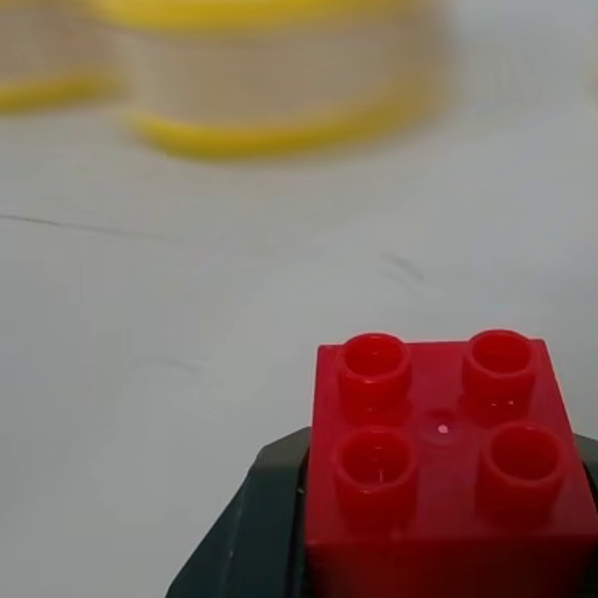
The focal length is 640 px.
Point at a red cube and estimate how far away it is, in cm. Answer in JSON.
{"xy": [452, 526], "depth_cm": 6.4}
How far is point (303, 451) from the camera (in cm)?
7.8
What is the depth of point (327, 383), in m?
0.080
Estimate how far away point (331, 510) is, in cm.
6.6
